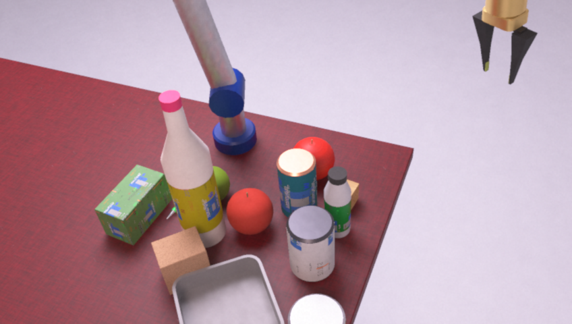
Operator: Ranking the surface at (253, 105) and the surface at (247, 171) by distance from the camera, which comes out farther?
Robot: the surface at (253, 105)
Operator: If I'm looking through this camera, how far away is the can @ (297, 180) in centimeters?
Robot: 90.2 centimeters
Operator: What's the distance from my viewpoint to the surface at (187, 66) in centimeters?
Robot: 275.5 centimeters
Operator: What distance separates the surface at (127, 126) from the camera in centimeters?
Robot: 120.2 centimeters
